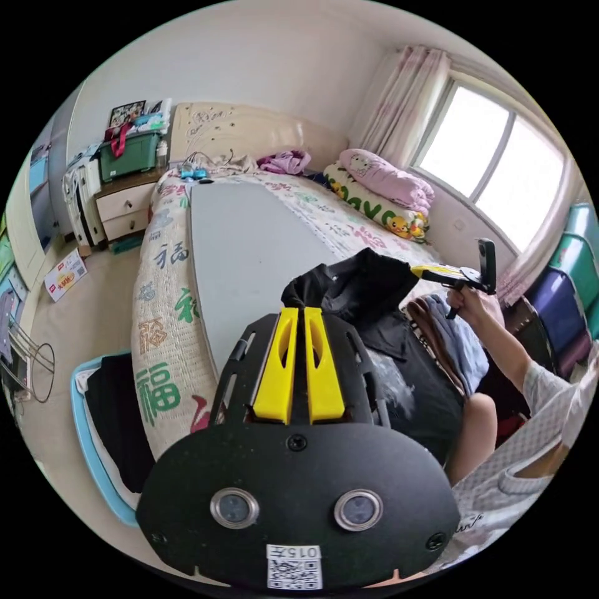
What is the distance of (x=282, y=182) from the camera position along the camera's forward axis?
122.2 centimetres

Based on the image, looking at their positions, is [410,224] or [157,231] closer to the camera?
[157,231]

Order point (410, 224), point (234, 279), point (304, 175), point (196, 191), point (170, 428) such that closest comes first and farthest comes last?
point (170, 428) < point (234, 279) < point (196, 191) < point (410, 224) < point (304, 175)

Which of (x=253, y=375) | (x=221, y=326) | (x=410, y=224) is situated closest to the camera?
(x=253, y=375)

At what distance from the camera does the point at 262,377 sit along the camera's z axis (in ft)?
0.24

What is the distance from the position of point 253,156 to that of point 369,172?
46.19 inches

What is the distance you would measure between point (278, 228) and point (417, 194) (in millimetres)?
1151

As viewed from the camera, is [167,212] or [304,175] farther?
[304,175]

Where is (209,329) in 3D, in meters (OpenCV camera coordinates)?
(-0.194, 0.049, 0.335)

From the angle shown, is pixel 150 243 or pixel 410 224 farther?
pixel 410 224

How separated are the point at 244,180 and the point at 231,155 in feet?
1.39

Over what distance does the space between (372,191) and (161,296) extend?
1599mm

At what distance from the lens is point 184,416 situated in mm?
228

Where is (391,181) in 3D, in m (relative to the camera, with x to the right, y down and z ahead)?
(0.689, -0.960, 1.044)

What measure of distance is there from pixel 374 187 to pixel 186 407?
1.70 m

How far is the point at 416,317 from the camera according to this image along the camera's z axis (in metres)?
0.53

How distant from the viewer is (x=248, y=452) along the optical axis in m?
0.04

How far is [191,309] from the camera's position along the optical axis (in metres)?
0.37

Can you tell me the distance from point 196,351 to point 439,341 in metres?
0.72

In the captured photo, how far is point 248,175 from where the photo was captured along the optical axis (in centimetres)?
117.1

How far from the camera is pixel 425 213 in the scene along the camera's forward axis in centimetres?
115.7

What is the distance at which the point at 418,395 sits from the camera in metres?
0.36

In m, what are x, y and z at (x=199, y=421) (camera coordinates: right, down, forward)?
(-0.178, 0.201, 0.233)
